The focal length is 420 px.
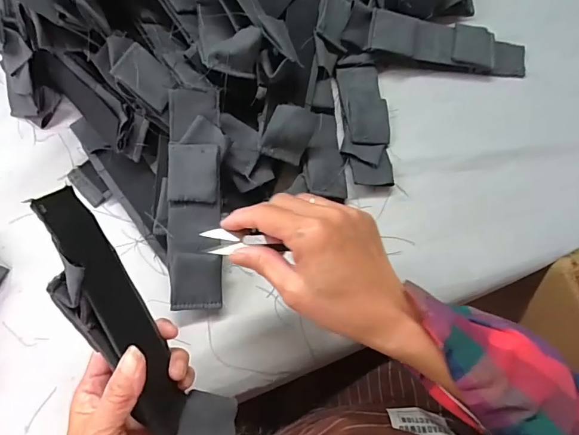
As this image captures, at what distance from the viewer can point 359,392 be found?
0.44 m

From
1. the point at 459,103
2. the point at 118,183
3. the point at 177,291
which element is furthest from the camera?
the point at 459,103

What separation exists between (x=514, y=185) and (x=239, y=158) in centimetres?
29.4

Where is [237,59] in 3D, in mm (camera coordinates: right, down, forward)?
(-47, -143, 378)

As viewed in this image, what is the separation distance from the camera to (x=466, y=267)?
407 millimetres

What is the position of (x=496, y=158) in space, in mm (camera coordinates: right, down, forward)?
(226, -64, 455)

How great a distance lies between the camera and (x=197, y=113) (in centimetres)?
38.0

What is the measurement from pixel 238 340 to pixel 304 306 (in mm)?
153

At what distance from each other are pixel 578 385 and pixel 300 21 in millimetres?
407

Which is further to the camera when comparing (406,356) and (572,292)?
(572,292)

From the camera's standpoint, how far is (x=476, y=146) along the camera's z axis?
459 mm

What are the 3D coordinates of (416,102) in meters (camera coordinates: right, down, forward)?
(0.144, -0.130, 0.472)

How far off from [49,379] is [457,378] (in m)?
0.34

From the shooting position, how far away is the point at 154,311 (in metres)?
0.37

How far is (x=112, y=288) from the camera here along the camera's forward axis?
0.28 metres

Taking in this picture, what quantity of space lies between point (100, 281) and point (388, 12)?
40.1cm

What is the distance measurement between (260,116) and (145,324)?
0.732ft

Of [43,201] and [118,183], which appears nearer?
[43,201]

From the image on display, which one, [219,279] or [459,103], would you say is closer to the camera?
[219,279]

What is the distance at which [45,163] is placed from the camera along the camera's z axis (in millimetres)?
436

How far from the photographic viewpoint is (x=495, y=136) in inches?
18.52

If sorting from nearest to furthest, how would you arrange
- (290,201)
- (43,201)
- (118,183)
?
(43,201), (290,201), (118,183)

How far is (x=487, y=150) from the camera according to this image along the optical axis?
1.503 ft
